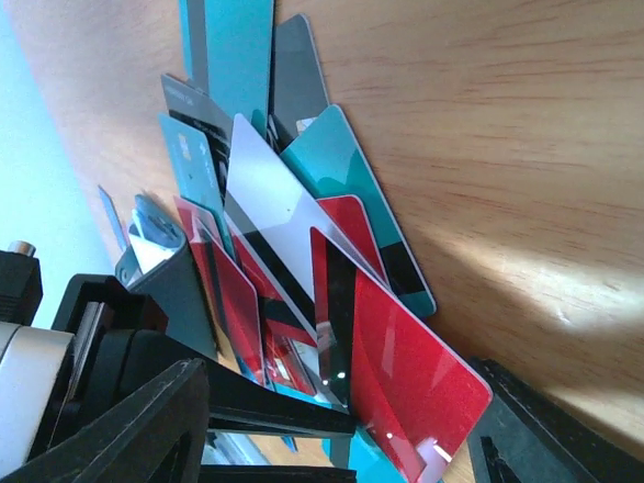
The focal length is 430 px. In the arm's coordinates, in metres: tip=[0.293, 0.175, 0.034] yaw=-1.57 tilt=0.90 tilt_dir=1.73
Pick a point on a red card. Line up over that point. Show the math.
Red card: at (418, 397)
Where the gripper would land: (401, 339)
Gap right in the picture ≈ 0.007 m
Gap up in the picture ≈ -0.015 m
Picture right, in the arm's axes = (cos(yaw), sin(yaw)) = (cos(-1.57), sin(-1.57)) = (0.001, -1.000)
Picture up, in the arm's axes = (-sin(yaw), cos(yaw)) = (1.000, 0.001)
Move = gap right · picture right + gap up · picture up = 0.007 · (0.001, -1.000) + (-0.015) · (1.000, 0.001) = (-0.015, -0.007) m
New position = tip + move = (0.293, 0.175) + (-0.015, -0.007) = (0.278, 0.168) m
Length of the move = √((-0.015)² + (-0.007)²) = 0.017 m
Lined up before the move (within 0.02 m)? 0.017 < 0.02, so yes
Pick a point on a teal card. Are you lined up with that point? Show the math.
Teal card: at (326, 158)
Where the gripper would land: (401, 339)
Gap right in the picture ≈ -0.033 m
Gap up in the picture ≈ 0.036 m
Picture right, in the arm's axes = (cos(yaw), sin(yaw)) = (cos(-1.57), sin(-1.57)) = (0.001, -1.000)
Picture up, in the arm's axes = (-sin(yaw), cos(yaw)) = (1.000, 0.001)
Move = gap right · picture right + gap up · picture up = -0.033 · (0.001, -1.000) + 0.036 · (1.000, 0.001) = (0.036, 0.033) m
New position = tip + move = (0.293, 0.175) + (0.036, 0.033) = (0.329, 0.208) m
Length of the move = √(0.036² + 0.033²) = 0.049 m
Lined up (within 0.02 m)? 0.049 ≥ 0.02, so no
